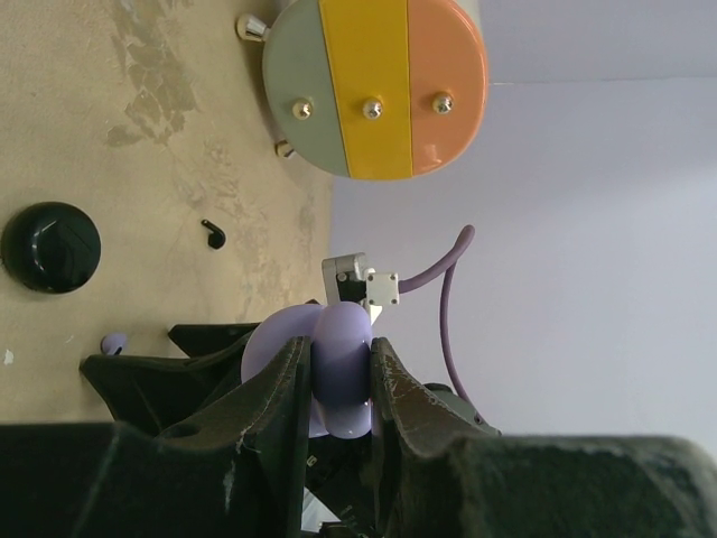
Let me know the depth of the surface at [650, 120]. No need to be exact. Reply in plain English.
Looks like 31 in.
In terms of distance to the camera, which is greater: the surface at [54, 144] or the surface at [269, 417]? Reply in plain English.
The surface at [54, 144], I'd say.
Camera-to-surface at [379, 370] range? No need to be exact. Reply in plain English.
4 in, roughly.
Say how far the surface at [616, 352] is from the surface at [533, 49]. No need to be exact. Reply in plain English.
It comes to 22 in.
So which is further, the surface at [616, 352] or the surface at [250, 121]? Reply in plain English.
The surface at [616, 352] lies farther out.
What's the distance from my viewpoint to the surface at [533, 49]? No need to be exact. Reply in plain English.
29 in from the camera.
